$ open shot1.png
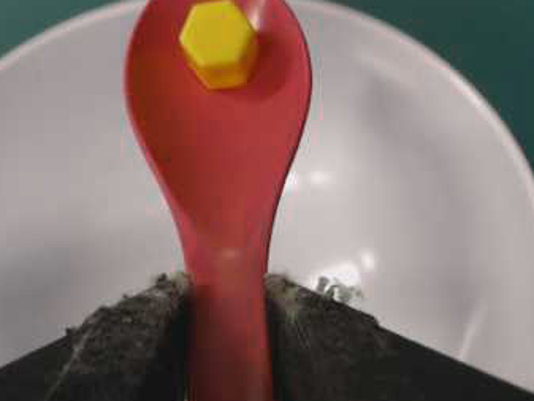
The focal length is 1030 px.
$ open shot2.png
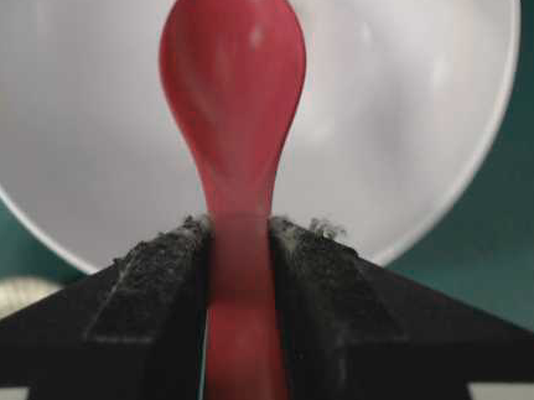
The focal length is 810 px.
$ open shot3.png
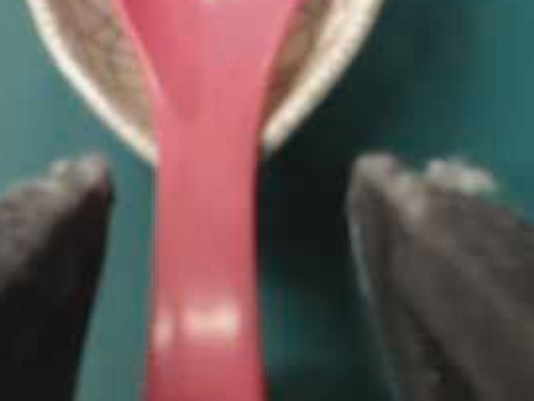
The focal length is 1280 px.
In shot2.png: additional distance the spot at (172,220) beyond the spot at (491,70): 43 mm.
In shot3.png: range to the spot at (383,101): 219 mm.
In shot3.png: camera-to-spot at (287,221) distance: 206 mm.
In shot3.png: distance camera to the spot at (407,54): 225 mm.
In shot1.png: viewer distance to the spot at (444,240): 265 mm.
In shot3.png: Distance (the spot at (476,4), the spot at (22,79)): 83 mm.
